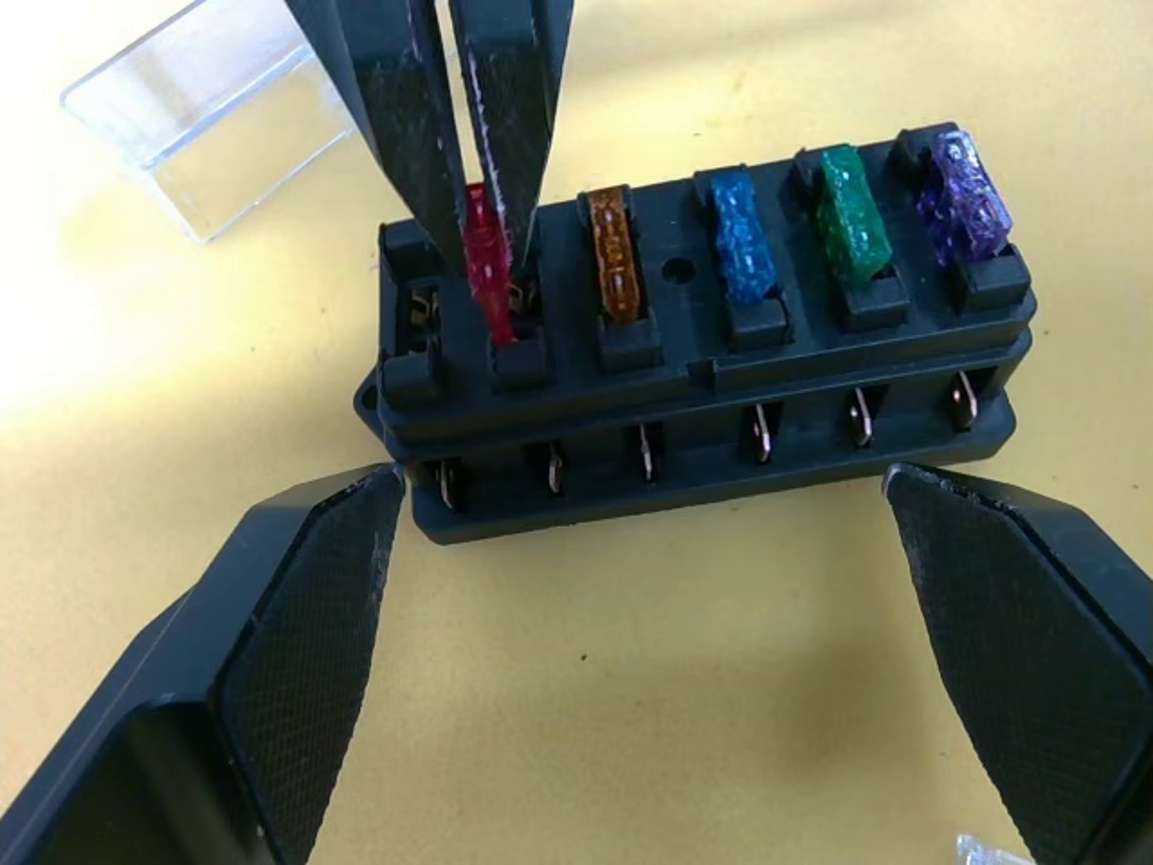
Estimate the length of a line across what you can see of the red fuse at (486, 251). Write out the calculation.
True span ≈ 2.3 cm
Opposite edges: (479, 182), (496, 345)
Apparent span = √((496 − 479)² + (345 − 182)²) = 164 px
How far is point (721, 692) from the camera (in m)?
0.106
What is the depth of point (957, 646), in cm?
8.4
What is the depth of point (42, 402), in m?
0.150
